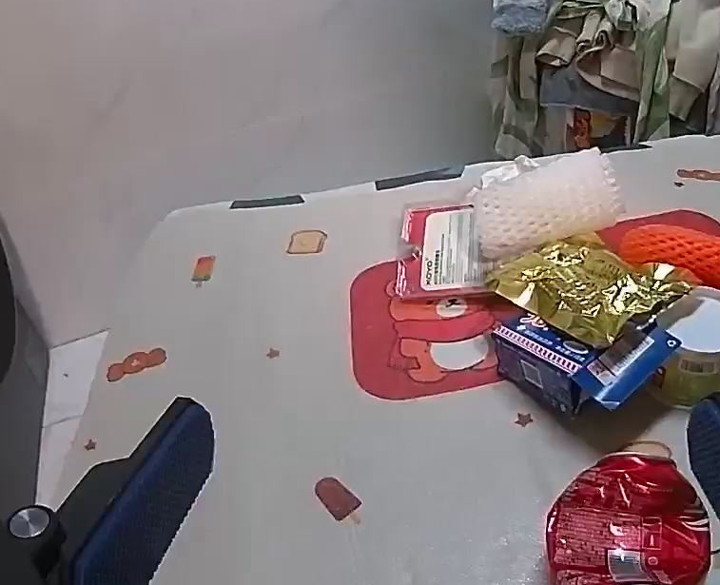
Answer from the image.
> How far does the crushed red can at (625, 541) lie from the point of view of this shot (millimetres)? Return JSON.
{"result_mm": 279}
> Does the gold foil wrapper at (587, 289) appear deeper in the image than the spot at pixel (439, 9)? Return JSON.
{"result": false}
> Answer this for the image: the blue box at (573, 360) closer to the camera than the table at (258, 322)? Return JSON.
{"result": true}
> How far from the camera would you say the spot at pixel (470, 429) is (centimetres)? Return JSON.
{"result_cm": 40.2}
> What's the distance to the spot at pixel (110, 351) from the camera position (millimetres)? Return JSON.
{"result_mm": 534}
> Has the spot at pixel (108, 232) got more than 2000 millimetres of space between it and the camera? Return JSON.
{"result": false}
